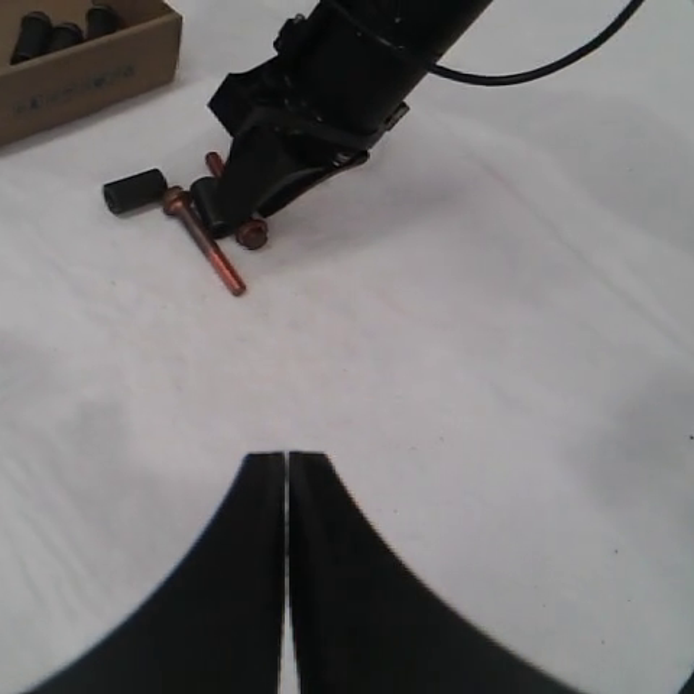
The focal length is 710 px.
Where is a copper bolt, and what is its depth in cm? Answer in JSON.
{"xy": [177, 201], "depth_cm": 40.5}
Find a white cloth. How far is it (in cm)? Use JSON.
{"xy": [490, 318], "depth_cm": 43.9}
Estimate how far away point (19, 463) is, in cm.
32.8
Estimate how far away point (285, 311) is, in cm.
40.3
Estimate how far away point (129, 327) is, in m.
0.374
